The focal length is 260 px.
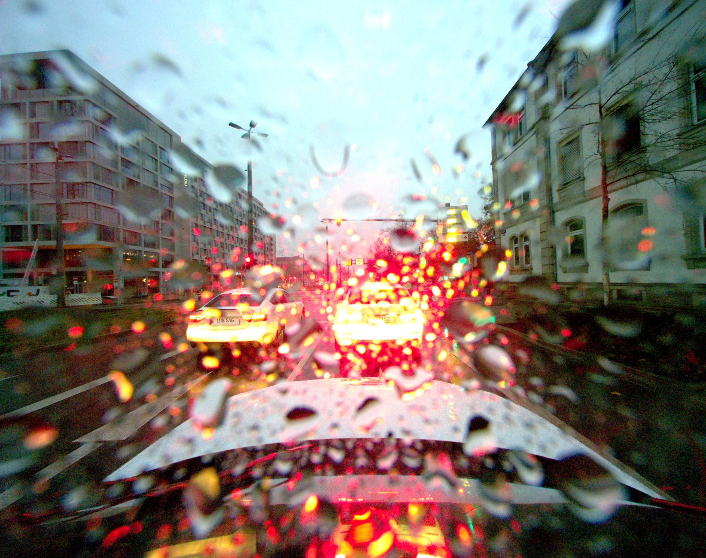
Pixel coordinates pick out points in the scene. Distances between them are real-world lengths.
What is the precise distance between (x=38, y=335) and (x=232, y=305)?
801cm

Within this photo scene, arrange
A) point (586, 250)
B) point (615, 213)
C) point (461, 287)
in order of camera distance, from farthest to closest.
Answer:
point (461, 287)
point (586, 250)
point (615, 213)

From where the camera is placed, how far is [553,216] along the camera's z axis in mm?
12996

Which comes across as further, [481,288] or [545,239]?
[481,288]

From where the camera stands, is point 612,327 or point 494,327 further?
point 494,327

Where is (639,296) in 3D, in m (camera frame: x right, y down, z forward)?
(9.94, 0.68, 9.32)

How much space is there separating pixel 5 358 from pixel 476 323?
11.8 meters

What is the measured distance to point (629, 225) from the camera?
959cm

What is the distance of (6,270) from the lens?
44.4m

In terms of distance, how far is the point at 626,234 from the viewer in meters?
9.95

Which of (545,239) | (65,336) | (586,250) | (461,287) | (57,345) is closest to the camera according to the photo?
(57,345)

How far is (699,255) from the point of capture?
744cm

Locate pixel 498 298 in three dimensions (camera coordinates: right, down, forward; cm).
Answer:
(878, 131, 1645)

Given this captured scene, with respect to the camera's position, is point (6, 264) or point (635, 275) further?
point (6, 264)

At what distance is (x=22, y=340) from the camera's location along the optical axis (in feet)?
24.0

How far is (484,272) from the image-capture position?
622 inches

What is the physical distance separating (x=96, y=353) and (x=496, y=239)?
17.2 meters

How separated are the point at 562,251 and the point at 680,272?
4825 mm

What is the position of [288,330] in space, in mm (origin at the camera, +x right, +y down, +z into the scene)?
(-1788, 1353, 6821)

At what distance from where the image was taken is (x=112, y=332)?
772cm

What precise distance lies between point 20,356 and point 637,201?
17587 millimetres

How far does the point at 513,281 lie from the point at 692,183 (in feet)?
31.4

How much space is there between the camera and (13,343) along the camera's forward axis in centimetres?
675
